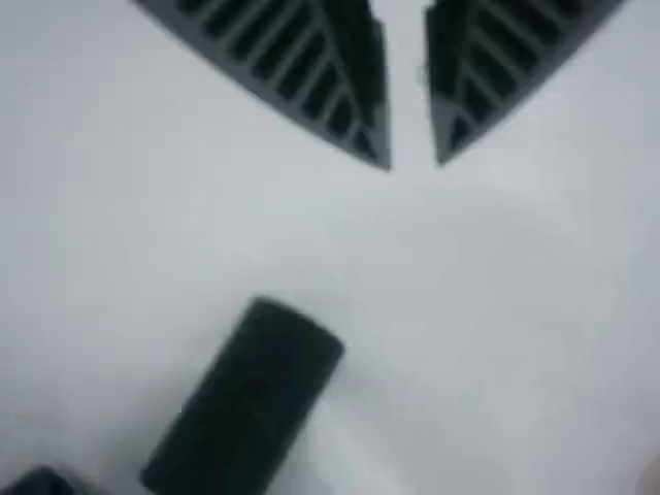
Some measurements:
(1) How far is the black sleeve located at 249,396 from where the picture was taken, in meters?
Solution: 0.167 meters or so.
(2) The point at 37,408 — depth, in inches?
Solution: Roughly 9.3 inches.
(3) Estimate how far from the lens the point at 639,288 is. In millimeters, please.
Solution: The depth is 167 millimeters.
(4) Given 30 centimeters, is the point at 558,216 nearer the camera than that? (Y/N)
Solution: Y
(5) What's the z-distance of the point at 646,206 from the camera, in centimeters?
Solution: Around 15.9 centimeters.
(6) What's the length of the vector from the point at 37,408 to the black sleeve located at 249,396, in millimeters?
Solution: Straight line: 138 millimeters.
